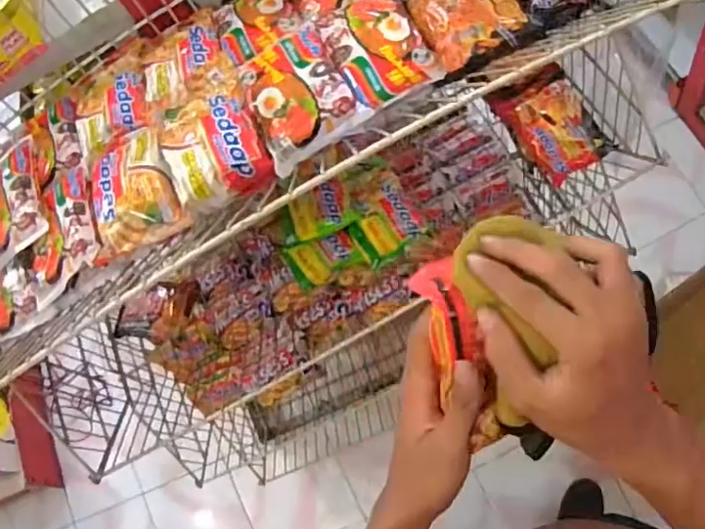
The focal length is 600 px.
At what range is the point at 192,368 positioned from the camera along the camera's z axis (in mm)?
1129

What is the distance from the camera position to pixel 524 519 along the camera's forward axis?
121.8 centimetres

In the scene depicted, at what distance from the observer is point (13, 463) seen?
149.0 cm

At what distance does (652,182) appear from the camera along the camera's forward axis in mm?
1455

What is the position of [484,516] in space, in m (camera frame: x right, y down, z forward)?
(0.296, 0.594, 1.299)

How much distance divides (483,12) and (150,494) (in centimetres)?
152.9

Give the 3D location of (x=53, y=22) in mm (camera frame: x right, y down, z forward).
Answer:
(-385, -297, 646)

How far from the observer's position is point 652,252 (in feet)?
4.879

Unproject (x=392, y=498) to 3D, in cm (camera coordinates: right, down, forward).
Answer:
(2.4, 15.6, 38.0)

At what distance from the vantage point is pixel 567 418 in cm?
32.5

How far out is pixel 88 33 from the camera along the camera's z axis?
66.9 cm

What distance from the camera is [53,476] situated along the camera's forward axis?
1.633 metres

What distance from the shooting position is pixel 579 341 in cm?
30.8
